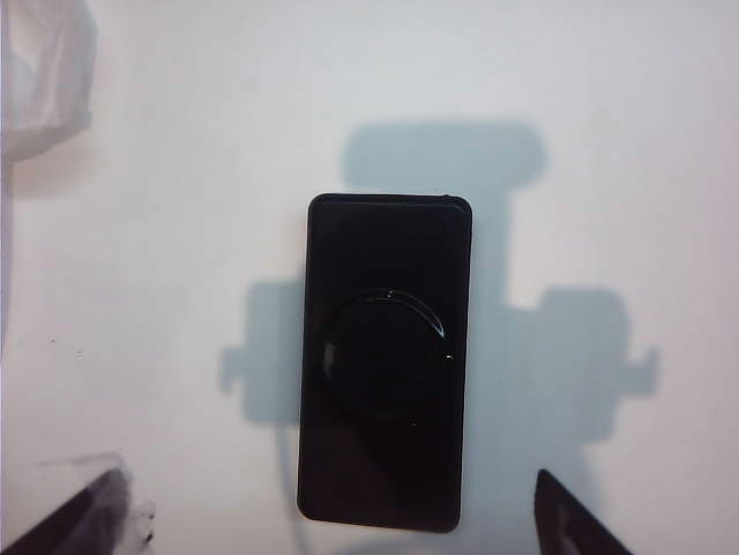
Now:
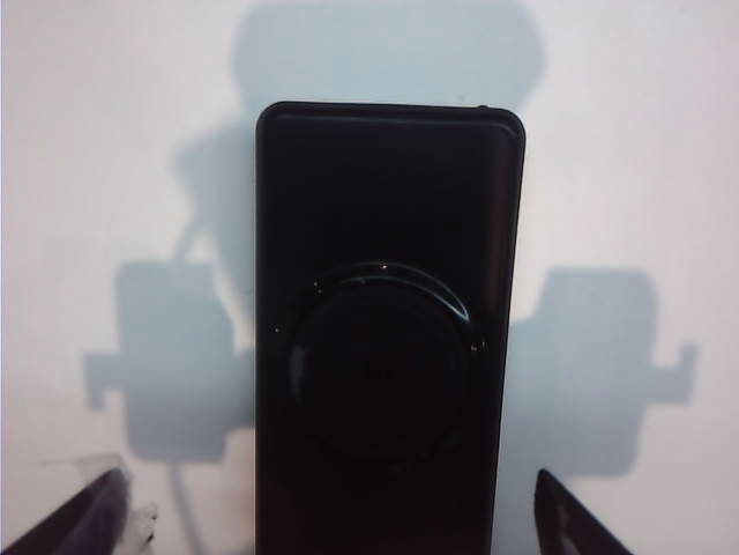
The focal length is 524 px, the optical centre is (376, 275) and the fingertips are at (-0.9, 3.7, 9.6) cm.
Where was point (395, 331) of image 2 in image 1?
[391, 333]
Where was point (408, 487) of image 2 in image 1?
[400, 443]
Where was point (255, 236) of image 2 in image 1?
[305, 274]
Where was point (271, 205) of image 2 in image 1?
[316, 254]
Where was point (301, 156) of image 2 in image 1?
[335, 225]
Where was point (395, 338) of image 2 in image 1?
[392, 338]
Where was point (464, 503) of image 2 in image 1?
[439, 457]
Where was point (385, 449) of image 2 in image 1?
[384, 413]
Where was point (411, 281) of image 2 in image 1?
[402, 301]
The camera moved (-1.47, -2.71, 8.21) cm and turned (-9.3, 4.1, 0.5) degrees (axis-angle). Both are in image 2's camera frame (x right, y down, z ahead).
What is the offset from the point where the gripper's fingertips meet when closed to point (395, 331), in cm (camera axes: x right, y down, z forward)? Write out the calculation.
Match in image 1: (391, 333)
Lens distortion: small
Without the rotation = (391, 333) rotated by (9.3, -4.1, -0.5) degrees = (354, 248)
Shift in y = 248 − 331 = -83 px
Pixels from centre = 248 − 275 = -27 px
Depth = (focal length × move down − pixels from centre × move ahead) ÷ shift = (524 × (-2.71) − (-27) × 8.21) ÷ (-83) = (-1420.04 − (-221.67)) ÷ (-83) = -1198.37 ÷ (-83) = 14.4 cm
Right of the camera = (x − centre x) × depth ÷ focal length = (395 − 376) × 14.4 ÷ 524 = 0.5 cm
Down from the camera = (y − centre y) × depth ÷ focal length = (331 − 275) × 14.4 ÷ 524 = 1.5 cm
Offset = (right, down, depth) − fingertips = (0.5, 1.5, 14.4) − (-0.9, 3.7, 9.6) = (1.4, -2.2, 4.8) cm
Between the fingers? no
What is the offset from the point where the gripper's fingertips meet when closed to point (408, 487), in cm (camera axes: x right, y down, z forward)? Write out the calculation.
Match in image 1: (400, 443)
Lens distortion: small
Without the rotation = (400, 443) rotated by (9.3, -4.1, -0.5) degrees = (363, 353)
Shift in y = 353 − 487 = -134 px
Pixels from centre = 353 − 275 = 78 px
Depth = (focal length × move down − pixels from centre × move ahead) ÷ shift = (524 × (-2.71) − 78 × 8.21) ÷ (-134) = (-1420.04 − 640.38) ÷ (-134) = -2060.42 ÷ (-134) = 15.4 cm
Right of the camera = (x − centre x) × depth ÷ focal length = (408 − 376) × 15.4 ÷ 524 = 0.9 cm
Down from the camera = (y − centre y) × depth ÷ focal length = (487 − 275) × 15.4 ÷ 524 = 6.2 cm
Offset = (right, down, depth) − fingertips = (0.9, 6.2, 15.4) − (-0.9, 3.7, 9.6) = (1.8, 2.5, 5.8) cm
Between the fingers? no
